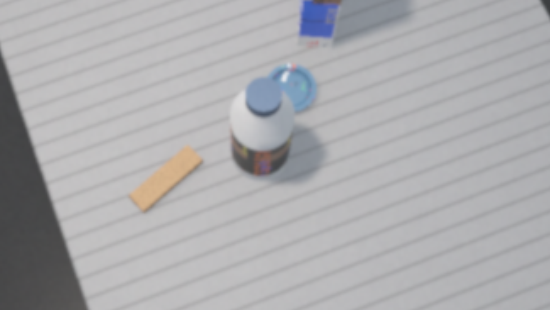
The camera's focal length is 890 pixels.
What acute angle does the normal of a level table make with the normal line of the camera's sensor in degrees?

About 19 deg.

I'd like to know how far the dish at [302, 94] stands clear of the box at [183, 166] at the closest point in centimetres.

About 8.7 cm.

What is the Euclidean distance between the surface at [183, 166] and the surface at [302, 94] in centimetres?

About 13.8 cm.

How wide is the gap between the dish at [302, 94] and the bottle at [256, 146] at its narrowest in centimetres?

About 1.9 cm.

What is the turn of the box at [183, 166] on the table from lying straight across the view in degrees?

About 44 deg.

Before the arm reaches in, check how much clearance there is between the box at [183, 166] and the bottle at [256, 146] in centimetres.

About 2.8 cm.

